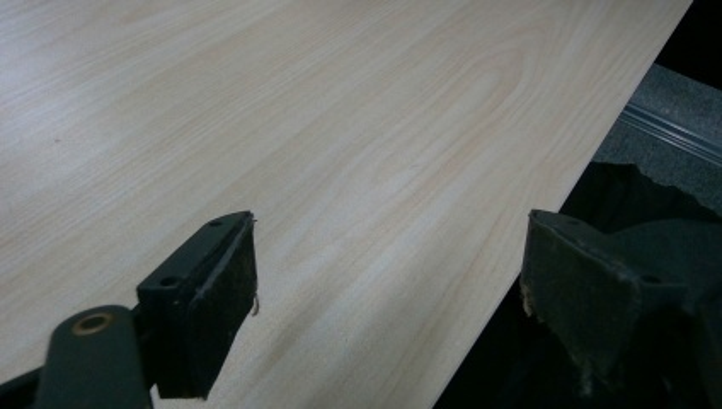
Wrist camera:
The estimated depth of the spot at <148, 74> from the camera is 19 centimeters.
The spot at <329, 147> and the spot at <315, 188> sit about 2 centimeters from each other.
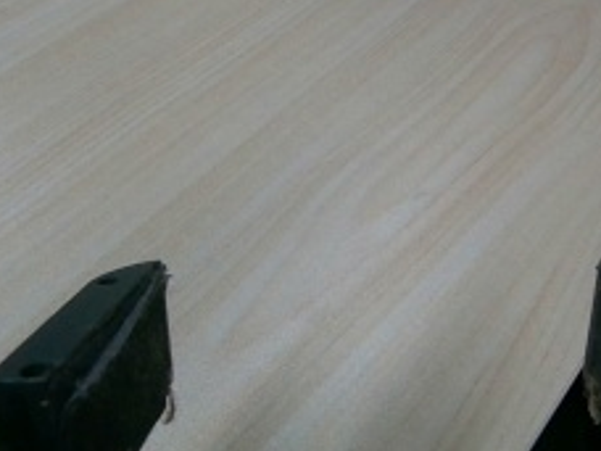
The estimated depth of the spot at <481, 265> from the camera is 15 centimeters.
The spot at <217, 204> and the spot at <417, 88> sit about 8 centimeters from each other.
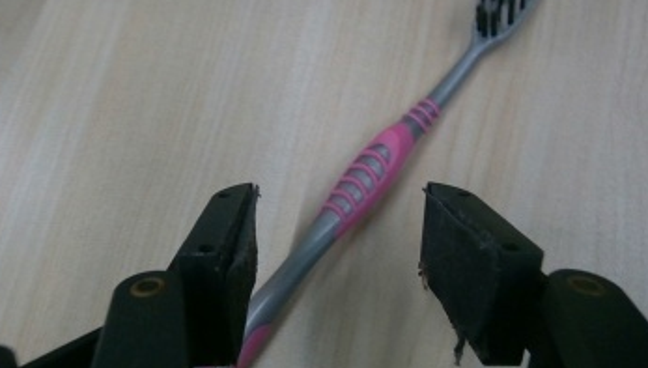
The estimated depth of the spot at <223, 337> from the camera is 7 centimeters.
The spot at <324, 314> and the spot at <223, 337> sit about 5 centimeters from each other.
